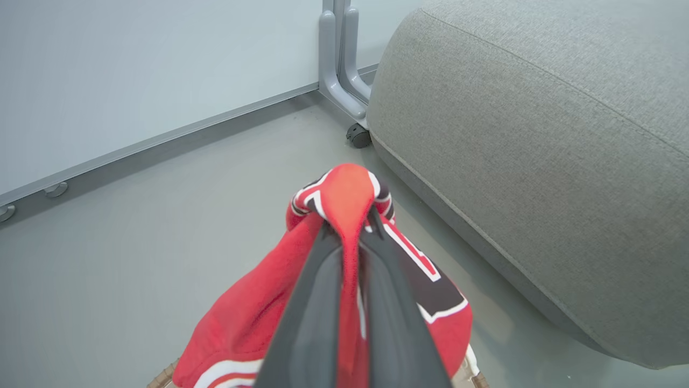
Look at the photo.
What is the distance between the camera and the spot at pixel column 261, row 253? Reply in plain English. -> From the viewpoint of this photo, the spot at pixel column 261, row 253 is 452 millimeters away.
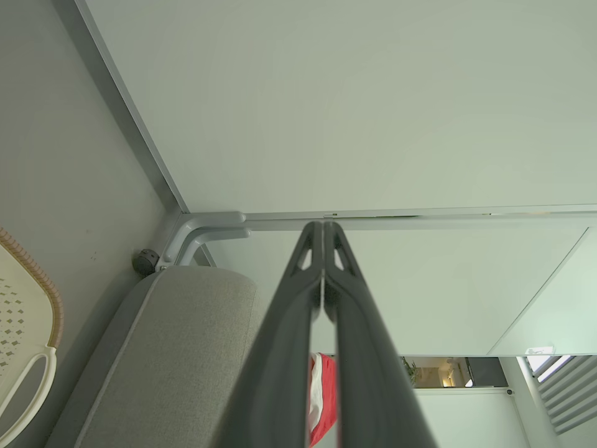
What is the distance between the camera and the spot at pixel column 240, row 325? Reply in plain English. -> From the viewpoint of this photo, the spot at pixel column 240, row 325 is 598 millimeters away.
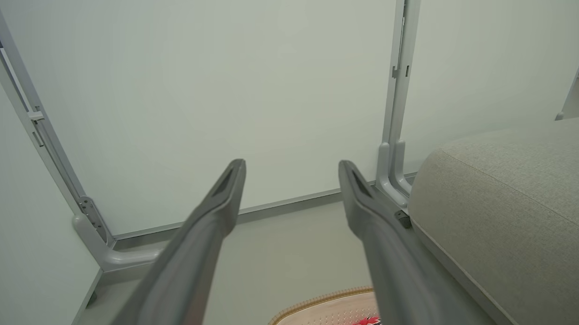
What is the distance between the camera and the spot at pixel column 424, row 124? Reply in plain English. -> From the viewpoint of this photo, the spot at pixel column 424, row 124 is 841 millimeters away.
